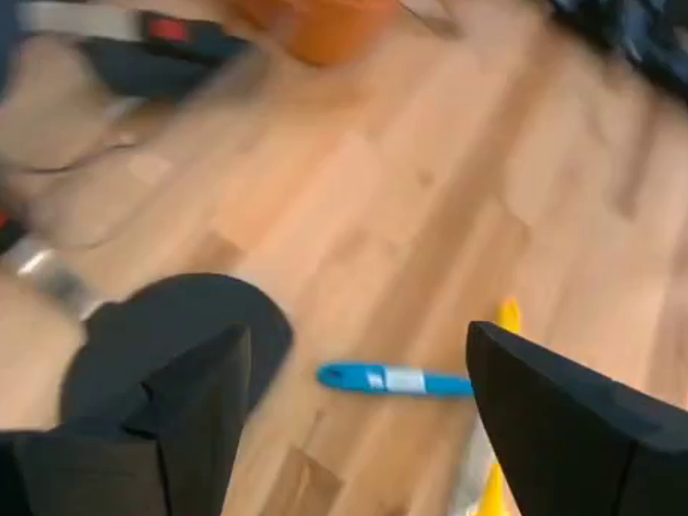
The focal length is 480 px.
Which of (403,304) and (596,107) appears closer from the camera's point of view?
(403,304)

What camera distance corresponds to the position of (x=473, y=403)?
339 mm

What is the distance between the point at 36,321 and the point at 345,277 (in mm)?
194

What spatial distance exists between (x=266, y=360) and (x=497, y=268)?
21.5cm

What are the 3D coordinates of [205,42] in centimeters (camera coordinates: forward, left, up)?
(33.3, 9.7, 15.1)

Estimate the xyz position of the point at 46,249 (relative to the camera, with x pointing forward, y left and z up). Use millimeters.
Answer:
(280, 179, 5)

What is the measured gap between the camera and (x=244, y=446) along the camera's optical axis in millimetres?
277

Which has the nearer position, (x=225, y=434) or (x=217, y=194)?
(x=225, y=434)

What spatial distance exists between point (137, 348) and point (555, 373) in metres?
0.238

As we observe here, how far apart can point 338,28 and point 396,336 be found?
236mm

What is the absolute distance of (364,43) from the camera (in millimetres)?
434

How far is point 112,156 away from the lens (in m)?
0.317

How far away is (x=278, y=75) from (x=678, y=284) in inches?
16.11

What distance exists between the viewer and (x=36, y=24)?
0.870 feet

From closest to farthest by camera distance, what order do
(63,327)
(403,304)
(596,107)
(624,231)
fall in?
(63,327) → (403,304) → (624,231) → (596,107)

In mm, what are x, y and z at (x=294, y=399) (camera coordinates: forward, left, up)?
(297, 31, -88)

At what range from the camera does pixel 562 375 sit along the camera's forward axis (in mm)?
79

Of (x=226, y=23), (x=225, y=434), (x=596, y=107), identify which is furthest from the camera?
(x=596, y=107)

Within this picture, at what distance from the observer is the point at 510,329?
14.20 inches

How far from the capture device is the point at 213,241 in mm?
319

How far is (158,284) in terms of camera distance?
28.9 centimetres

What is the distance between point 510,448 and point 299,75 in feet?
1.219

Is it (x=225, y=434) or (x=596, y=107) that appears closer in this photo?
(x=225, y=434)
